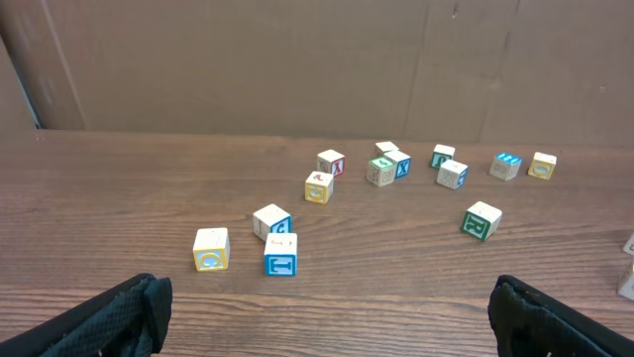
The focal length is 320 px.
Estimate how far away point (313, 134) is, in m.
0.634
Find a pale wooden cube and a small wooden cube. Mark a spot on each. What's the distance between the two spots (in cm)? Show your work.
Pale wooden cube: at (271, 218), depth ≈ 34.6 cm
Small wooden cube: at (280, 251), depth ≈ 30.5 cm
Offset across the image ≈ 3.0 cm
Depth offset = 34.6 - 30.5 = 4.1 cm
Straight-line distance = √(offset across the image² + depth offset²) = √(3.0² + 4.1²) = 5.1 cm
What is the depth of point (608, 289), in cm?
31.6
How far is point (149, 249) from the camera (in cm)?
34.3
